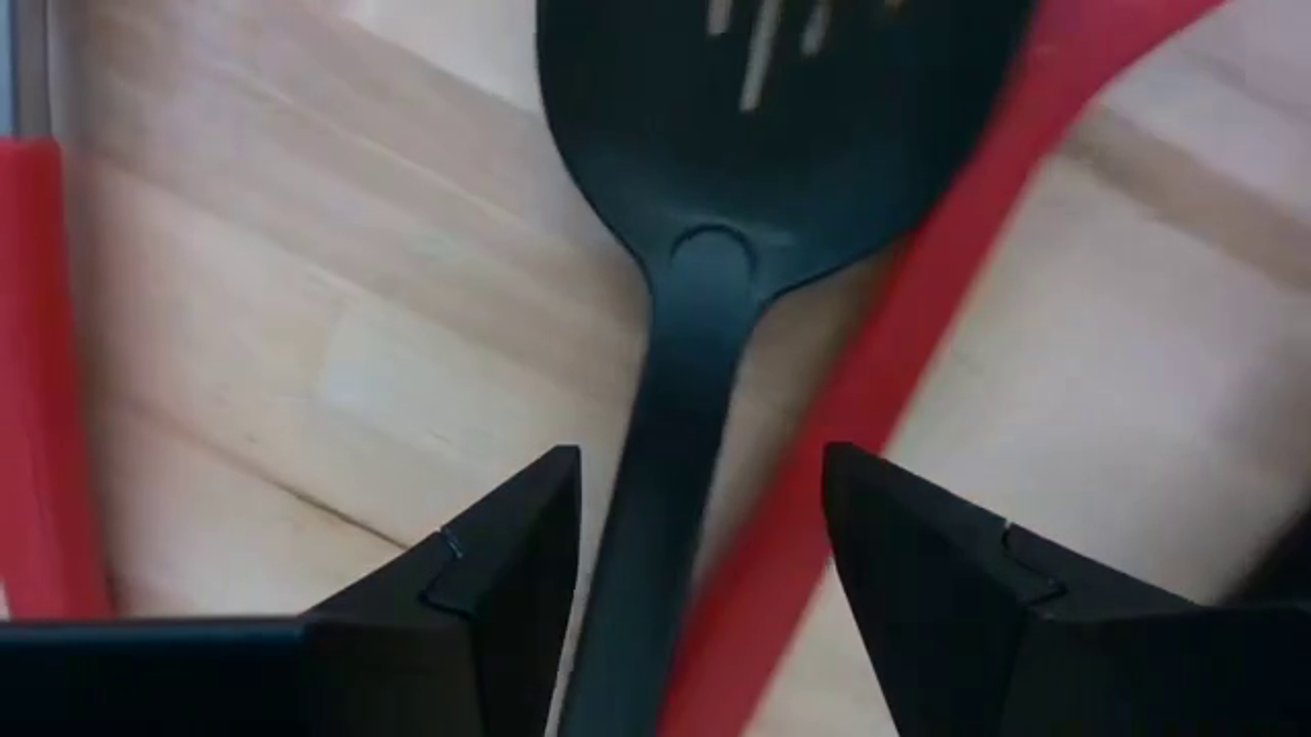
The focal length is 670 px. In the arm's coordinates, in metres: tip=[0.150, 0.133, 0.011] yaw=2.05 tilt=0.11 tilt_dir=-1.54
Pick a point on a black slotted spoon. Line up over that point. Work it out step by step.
Black slotted spoon: at (707, 308)
Spot straight below the gripper: (718, 455)
Gap right in the image: about -0.002 m
Gap up in the image: about 0.026 m
Image right, in the arm's axes = (cos(yaw), sin(yaw)) = (cos(2.05), sin(2.05)) = (-0.461, 0.887)
Image up, in the arm's axes = (-sin(yaw), cos(yaw)) = (-0.887, -0.461)
Move = gap right * image right + gap up * image up = -0.002 * (-0.461, 0.887) + 0.026 * (-0.887, -0.461) = (-0.022, -0.014) m
New position = tip + move = (0.150, 0.133) + (-0.022, -0.014) = (0.128, 0.119) m
Distance to move = sqrt((-0.022)^2 + (-0.014)^2) = 0.026 m
Lined up already (within 0.02 m)? 0.026 >= 0.02, so no
